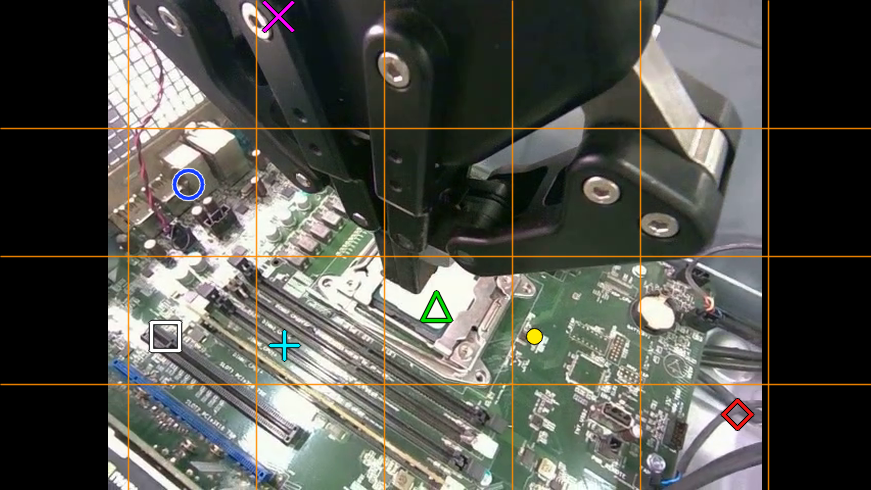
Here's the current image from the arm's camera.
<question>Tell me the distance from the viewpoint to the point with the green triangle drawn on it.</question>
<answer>8.4 inches</answer>
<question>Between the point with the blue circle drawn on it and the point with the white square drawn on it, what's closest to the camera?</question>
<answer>the point with the white square drawn on it</answer>
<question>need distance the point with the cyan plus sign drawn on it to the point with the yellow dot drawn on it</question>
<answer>5.1 inches</answer>
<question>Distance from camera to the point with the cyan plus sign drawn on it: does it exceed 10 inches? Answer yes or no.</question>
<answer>no</answer>
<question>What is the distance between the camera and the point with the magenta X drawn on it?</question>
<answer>2.4 inches</answer>
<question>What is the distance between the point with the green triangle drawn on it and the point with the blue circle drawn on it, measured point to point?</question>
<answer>6.3 inches</answer>
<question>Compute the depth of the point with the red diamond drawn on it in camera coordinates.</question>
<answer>8.5 inches</answer>
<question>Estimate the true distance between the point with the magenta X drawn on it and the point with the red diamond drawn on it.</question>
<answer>10.8 inches</answer>
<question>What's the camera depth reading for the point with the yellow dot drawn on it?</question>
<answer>8.5 inches</answer>
